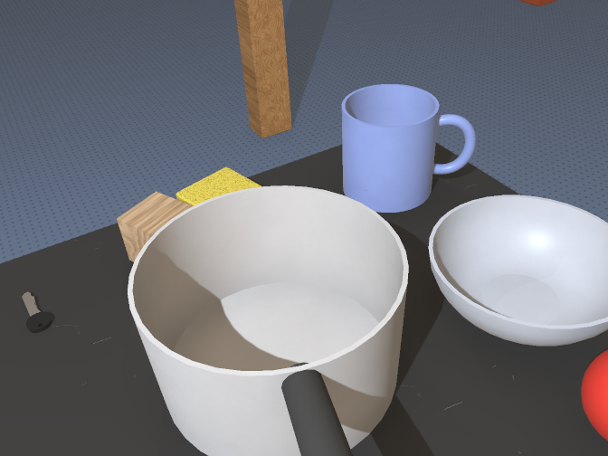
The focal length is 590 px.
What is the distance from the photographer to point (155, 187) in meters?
1.875

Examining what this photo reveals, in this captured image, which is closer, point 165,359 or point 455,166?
point 165,359

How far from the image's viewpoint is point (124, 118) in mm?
2272

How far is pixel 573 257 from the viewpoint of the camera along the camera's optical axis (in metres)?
0.461

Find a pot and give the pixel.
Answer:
[273,314]

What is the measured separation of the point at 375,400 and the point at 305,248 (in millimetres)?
140

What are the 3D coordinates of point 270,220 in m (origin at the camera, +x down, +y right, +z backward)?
(-0.006, -0.026, -0.441)

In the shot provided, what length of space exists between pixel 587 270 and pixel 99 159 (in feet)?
6.096

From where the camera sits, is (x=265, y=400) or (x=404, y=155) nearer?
(x=265, y=400)

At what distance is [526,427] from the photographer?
1.206 feet

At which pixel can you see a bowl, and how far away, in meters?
(535, 269), 0.472 meters

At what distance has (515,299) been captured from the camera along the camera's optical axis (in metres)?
0.449

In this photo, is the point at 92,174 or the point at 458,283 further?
the point at 92,174

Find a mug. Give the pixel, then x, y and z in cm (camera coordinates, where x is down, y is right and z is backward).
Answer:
[394, 152], at (-6.6, 7.9, -51.1)

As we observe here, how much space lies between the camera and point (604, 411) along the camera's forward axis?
332mm

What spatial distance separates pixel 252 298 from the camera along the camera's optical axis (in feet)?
1.528

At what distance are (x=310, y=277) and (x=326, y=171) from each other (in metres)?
0.175

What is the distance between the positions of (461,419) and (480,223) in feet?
0.558

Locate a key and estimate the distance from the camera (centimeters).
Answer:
[36,317], 46.3 centimeters

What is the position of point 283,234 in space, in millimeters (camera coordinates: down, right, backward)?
(5, -16, -449)

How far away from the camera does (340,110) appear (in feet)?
7.298
